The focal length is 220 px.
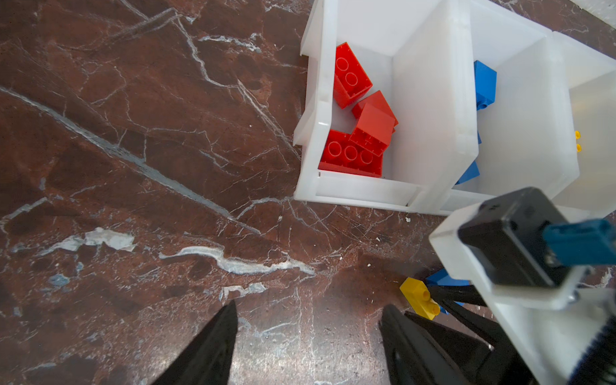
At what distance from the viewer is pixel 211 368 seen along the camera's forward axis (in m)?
0.074

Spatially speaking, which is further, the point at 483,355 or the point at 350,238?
the point at 350,238

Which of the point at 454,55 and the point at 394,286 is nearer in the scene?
the point at 454,55

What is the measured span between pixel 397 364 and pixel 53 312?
21.6 centimetres

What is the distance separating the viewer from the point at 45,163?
0.524ft

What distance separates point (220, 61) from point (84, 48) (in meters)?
0.101

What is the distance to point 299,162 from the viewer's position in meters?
0.214

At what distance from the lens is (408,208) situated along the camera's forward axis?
0.203 meters

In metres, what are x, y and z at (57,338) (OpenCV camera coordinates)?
(-0.167, 0.091, 0.150)

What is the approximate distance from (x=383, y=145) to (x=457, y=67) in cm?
8.1

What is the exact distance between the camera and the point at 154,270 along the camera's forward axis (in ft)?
0.557

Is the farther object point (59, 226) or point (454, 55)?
point (454, 55)

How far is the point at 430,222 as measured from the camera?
24.7cm

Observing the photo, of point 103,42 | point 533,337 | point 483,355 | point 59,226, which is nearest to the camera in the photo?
point 533,337

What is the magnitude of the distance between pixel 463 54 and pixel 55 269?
34.0cm

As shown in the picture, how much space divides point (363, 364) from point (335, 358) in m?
0.028

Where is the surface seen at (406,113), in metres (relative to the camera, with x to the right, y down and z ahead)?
(0.100, -0.075, 0.226)

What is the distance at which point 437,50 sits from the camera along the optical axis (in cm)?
19.3

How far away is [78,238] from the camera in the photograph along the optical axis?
0.523ft

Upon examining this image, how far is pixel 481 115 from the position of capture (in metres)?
0.276

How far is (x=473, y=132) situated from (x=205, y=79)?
227 mm

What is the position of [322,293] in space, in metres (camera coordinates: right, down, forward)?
(0.014, 0.086, 0.204)

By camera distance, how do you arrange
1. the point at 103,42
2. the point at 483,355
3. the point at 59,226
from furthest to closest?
the point at 103,42, the point at 59,226, the point at 483,355
